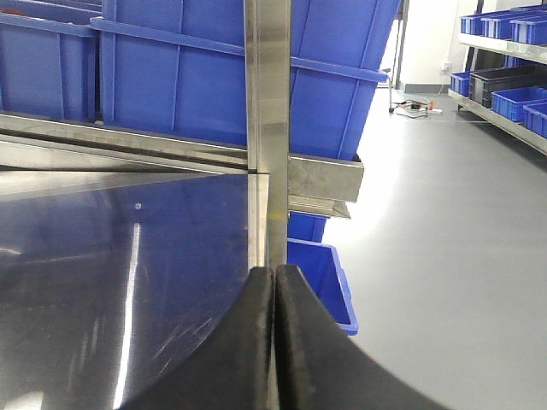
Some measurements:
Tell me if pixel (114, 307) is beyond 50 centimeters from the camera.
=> no
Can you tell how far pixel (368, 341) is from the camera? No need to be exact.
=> 147 centimeters
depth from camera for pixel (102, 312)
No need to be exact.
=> 35 centimeters
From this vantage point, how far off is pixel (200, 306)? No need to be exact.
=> 36 centimeters
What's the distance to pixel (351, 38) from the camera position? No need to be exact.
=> 68 centimeters
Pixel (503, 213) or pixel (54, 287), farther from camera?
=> pixel (503, 213)
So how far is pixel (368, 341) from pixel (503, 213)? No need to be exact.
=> 135 centimeters
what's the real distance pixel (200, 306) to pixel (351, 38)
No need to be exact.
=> 50 centimeters
